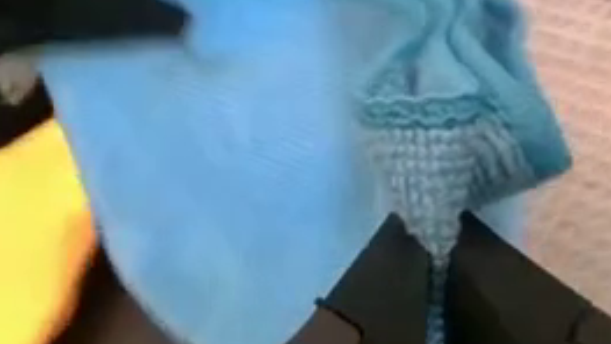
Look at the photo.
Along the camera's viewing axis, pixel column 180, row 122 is 8.3 inches out.
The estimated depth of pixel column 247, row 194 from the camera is 7.6 inches.
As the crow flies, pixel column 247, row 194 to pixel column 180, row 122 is 1.3 inches.
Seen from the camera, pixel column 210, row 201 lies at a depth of 7.9 inches.
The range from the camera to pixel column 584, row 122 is 9.0 inches.
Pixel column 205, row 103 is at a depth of 8.1 inches.
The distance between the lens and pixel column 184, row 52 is 8.2 inches.
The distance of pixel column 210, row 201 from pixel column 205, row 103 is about 1.0 inches.
